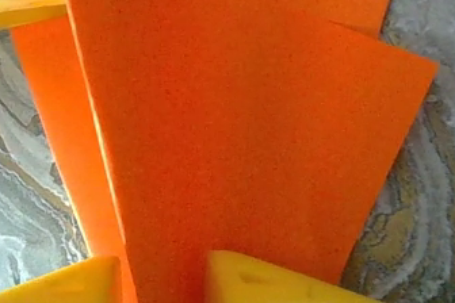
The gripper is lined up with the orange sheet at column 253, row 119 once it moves 2 centimeters to the right and 3 centimeters up.
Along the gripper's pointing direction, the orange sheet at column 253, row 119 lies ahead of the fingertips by 1 centimeter.
